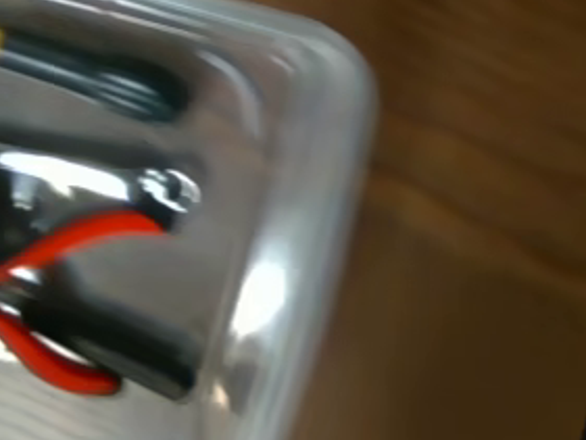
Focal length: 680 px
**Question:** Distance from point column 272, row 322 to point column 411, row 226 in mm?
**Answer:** 74 millimetres

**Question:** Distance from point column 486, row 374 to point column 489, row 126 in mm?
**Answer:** 114 millimetres

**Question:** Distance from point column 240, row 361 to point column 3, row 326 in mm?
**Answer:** 104 millimetres

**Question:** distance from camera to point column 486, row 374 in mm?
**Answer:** 317 millimetres

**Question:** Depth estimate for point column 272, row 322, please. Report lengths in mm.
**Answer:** 302 millimetres

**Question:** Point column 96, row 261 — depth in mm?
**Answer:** 288 millimetres

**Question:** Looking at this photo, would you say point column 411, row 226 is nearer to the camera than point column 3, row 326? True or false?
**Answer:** false

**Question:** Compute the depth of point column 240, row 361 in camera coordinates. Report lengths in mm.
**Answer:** 306 millimetres

